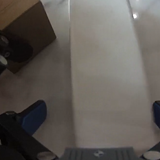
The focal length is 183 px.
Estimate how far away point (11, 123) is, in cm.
7.8
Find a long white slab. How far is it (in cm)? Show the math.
Pixel: (105, 51)
Endpoints: (70, 75), (144, 68)
Apparent size = sqrt((144 - 70)^2 + (75 - 68)^2) = 74 px
Physical size: about 5.5 cm
Distance from the camera = focal length * physical size / apparent size = 183 * 5.5 / 74 = 13.6 cm
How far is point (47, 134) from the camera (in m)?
0.15
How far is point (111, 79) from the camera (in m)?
0.13
